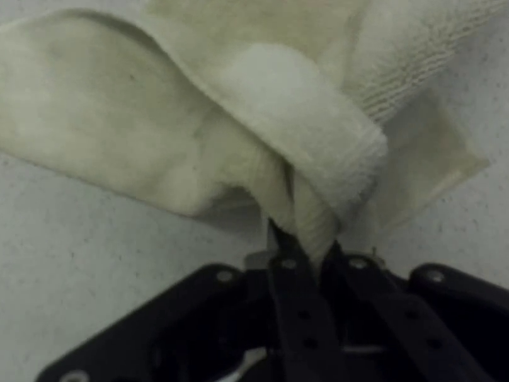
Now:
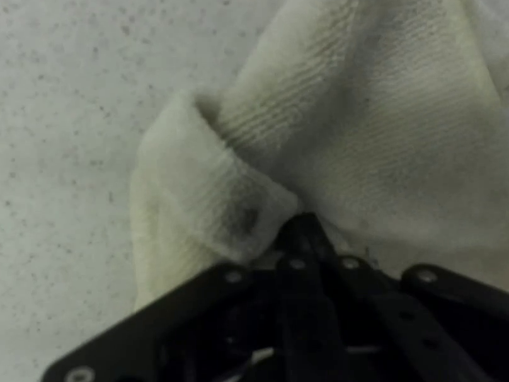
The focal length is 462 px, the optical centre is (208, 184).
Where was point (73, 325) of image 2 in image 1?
[67, 343]
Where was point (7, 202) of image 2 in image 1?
[72, 253]
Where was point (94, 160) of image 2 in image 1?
[139, 249]
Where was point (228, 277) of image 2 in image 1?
on the gripper
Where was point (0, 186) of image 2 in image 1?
[74, 243]
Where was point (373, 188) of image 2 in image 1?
hidden
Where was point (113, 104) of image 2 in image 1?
[166, 224]
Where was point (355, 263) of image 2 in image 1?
on the gripper
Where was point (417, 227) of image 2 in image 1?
hidden
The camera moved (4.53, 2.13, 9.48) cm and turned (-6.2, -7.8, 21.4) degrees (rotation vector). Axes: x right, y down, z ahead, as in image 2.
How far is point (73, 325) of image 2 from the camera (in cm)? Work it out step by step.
Match in image 1: (67, 343)
Lens distortion: small
Without the rotation = (67, 343) rotated by (6.2, 7.8, -21.4) degrees = (190, 313)
Disparity in x = 190 − 73 = 117 px
Pixels from centre = 190 − 208 = -18 px
Depth = (focal length × move right − pixels from centre × move ahead) ÷ disparity = (462 × 4.53 − (-18) × 9.48) ÷ 117 = (2092.86 − (-170.64)) ÷ 117 = 2263.5 ÷ 117 = 19.3 cm
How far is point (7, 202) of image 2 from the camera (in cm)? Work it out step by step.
Match in image 1: (72, 253)
Lens distortion: small
Without the rotation = (72, 253) rotated by (6.2, 7.8, -21.4) degrees = (162, 234)
Disparity in x = 162 − 7 = 155 px
Pixels from centre = 162 − 208 = -46 px
Depth = (focal length × move right − pixels from centre × move ahead) ÷ disparity = (462 × 4.53 − (-46) × 9.48) ÷ 155 = (2092.86 − (-436.08)) ÷ 155 = 2528.94 ÷ 155 = 16.3 cm
